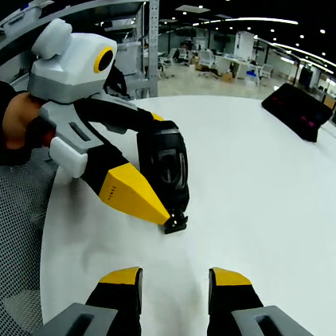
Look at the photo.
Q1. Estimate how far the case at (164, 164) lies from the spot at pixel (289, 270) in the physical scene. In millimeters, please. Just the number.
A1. 180

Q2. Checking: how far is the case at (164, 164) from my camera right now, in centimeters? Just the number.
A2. 15.4

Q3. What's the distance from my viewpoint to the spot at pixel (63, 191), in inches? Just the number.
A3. 8.3

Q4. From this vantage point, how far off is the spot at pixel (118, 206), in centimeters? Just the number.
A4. 10.7

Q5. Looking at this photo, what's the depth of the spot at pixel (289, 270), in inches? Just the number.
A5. 4.8

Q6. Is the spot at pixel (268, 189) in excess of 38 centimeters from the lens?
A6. no

